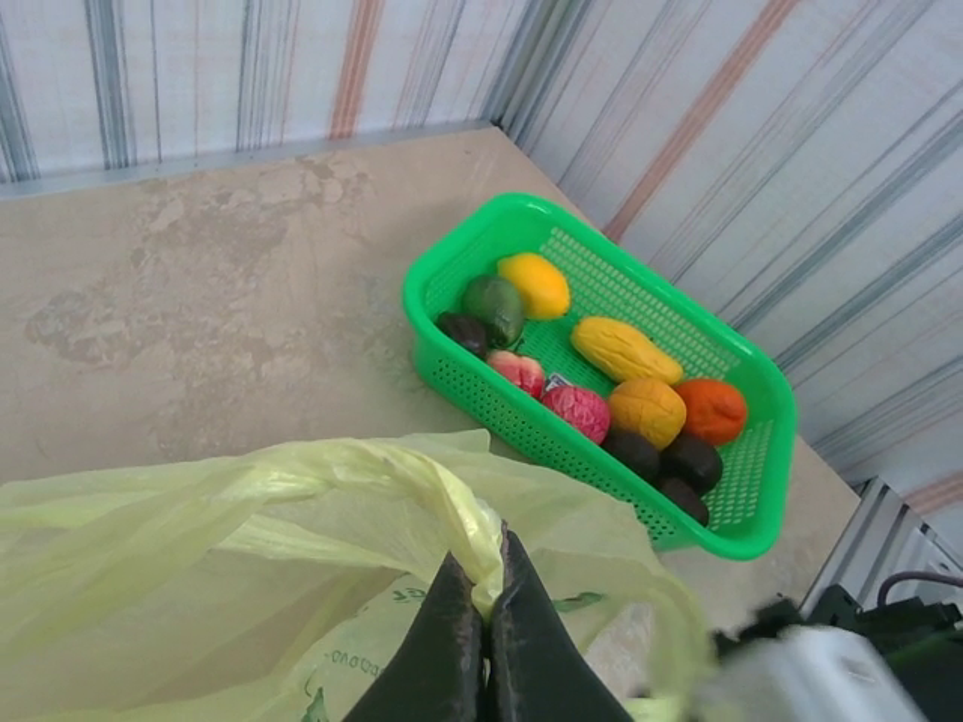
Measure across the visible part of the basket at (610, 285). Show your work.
Actual size ≈ 37.6 cm
Edges: (430, 250), (784, 503)
Apparent size = √((784 - 430)² + (503 - 250)²) = 435 px
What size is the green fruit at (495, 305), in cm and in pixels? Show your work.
Actual size ≈ 7.3 cm
Edges: (473, 281), (520, 333)
Apparent size = √((520 - 473)² + (333 - 281)²) = 70 px
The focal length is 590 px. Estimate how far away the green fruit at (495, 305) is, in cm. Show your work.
Depth = focal length × actual size / apparent size = 590 × 7.3 / 70 = 61.5 cm
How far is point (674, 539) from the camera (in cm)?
49.4
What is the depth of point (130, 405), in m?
0.437
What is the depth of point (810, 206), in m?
0.687
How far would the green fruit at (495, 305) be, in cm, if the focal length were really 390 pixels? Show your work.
Depth = focal length × actual size / apparent size = 390 × 7.3 / 70 = 40.7 cm
